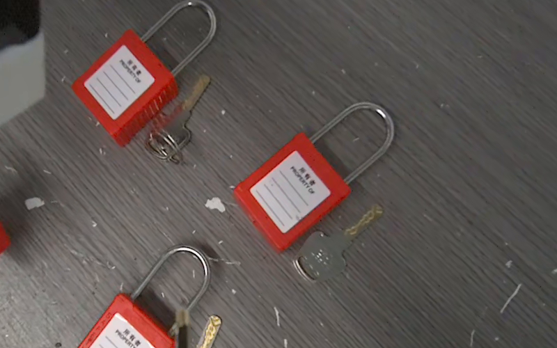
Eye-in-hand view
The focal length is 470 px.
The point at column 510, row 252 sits 10 inches from the camera.
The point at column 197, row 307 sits 10 inches from the camera.
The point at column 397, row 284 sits 10 inches from the camera.
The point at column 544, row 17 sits 12 inches from the camera.
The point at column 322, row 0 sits 11 inches from the camera.
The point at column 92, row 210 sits 10 inches from the camera.
